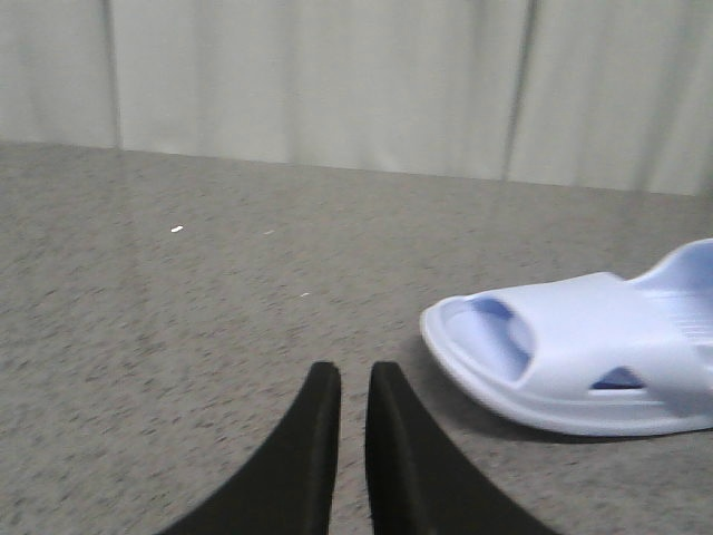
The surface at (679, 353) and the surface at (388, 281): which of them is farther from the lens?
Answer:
surface at (388, 281)
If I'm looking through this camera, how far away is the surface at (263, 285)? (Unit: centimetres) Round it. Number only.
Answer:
38
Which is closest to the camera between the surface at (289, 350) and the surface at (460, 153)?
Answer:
surface at (289, 350)
